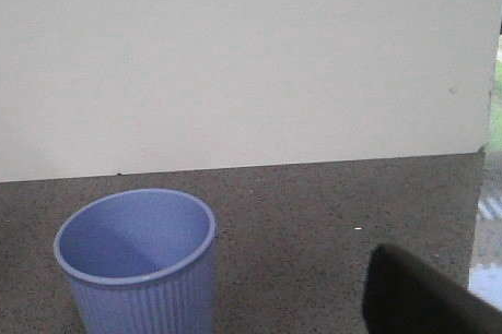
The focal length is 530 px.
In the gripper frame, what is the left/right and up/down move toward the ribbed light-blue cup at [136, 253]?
Left 2.4 centimeters and down 10.2 centimeters.

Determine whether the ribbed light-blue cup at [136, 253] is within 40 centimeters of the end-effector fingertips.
Yes.

